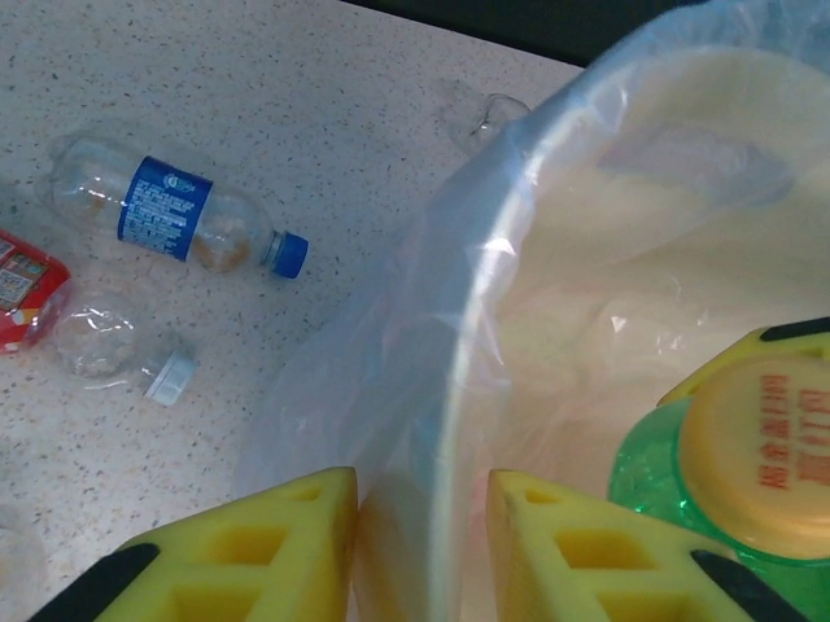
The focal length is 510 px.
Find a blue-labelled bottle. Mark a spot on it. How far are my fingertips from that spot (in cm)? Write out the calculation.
Where the fingertips would meet: at (421, 495), depth ≈ 9.3 cm
Blue-labelled bottle: at (105, 187), depth ≈ 29.0 cm
Forward = object depth - fingertip depth = 29.0 - 9.3 = 19.7 cm
Right of the fingertips ≈ -18.0 cm
Down from the fingertips ≈ -10.6 cm
Total distance = √(forward² + right² + down²) = √(19.7² + (-18.0)² + (-10.6)²) = 28.7 cm
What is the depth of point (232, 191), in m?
0.329
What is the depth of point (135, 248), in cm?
33.9
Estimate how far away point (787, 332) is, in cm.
14.6
